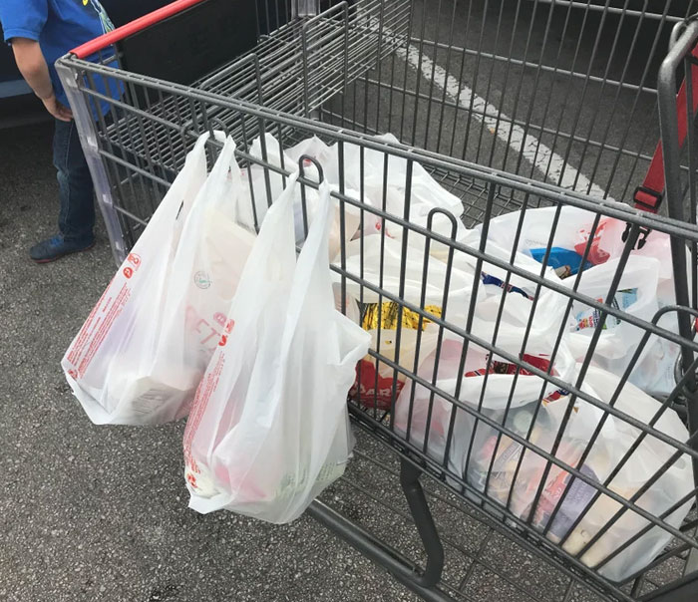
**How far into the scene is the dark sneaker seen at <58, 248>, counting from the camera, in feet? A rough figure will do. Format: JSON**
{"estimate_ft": 8}

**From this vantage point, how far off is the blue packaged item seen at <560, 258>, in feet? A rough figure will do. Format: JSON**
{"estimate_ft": 5}

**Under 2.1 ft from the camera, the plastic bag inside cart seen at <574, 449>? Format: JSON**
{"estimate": false}

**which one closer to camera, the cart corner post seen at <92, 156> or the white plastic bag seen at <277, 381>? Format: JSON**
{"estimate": "white plastic bag"}

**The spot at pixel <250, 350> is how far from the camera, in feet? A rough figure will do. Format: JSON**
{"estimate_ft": 4}

